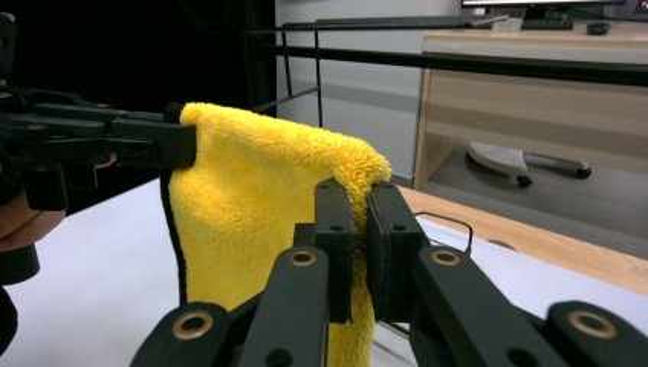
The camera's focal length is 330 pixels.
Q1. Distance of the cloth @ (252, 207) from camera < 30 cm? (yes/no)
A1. Yes.

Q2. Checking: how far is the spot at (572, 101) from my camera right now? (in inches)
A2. Approx. 46 in.

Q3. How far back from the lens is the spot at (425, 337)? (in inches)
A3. Approx. 3 in.

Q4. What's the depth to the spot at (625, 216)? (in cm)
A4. Approx. 145 cm.

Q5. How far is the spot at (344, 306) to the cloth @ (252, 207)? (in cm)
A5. Approx. 9 cm.

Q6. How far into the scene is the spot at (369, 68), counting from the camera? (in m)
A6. Approx. 1.52 m.

